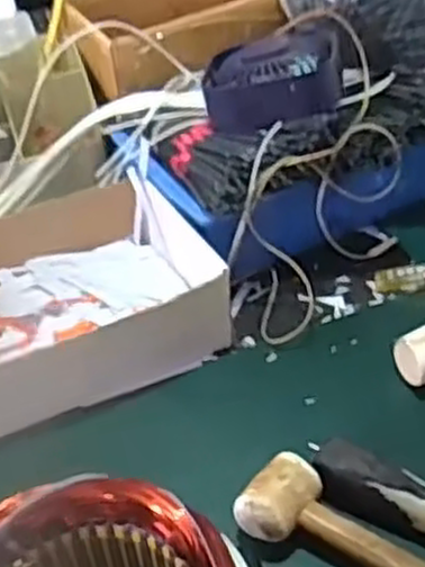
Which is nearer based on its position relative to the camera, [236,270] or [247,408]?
[247,408]

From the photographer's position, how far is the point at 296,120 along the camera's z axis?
76.5cm

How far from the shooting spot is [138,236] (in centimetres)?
84.1

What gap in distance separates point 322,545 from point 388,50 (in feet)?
1.648

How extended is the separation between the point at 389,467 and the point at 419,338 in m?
0.127

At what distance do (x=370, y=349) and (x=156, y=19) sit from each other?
46.8cm

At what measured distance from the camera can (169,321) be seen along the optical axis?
27.08 inches

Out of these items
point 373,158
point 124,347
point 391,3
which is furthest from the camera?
point 391,3

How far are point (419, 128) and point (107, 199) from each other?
0.971ft

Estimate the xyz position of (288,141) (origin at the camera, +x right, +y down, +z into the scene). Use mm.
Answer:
(65, -117, 754)

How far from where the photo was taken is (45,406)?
0.676 meters

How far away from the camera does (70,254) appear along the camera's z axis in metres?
0.814

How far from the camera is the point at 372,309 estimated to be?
30.63 inches

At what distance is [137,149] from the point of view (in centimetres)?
81.9

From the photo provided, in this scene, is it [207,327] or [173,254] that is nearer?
[207,327]

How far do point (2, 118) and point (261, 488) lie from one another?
506mm

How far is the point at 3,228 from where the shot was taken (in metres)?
0.820

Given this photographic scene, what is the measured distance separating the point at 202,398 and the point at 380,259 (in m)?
0.235

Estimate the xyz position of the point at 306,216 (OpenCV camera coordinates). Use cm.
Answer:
(8.5, -5.7, 78.3)

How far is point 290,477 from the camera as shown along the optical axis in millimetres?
570

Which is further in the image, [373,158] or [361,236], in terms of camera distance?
[361,236]

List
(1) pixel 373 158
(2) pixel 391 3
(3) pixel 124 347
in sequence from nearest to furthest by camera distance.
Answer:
1. (3) pixel 124 347
2. (1) pixel 373 158
3. (2) pixel 391 3

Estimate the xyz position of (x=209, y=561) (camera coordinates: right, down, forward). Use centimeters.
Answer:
(-0.1, 12.6, 37.1)
